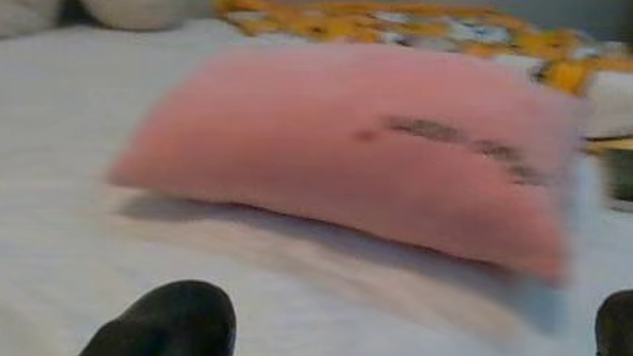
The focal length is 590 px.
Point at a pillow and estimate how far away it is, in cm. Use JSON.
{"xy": [351, 143], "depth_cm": 43.2}
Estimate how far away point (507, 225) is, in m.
0.41
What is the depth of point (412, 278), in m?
0.46
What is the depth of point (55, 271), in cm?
43.1
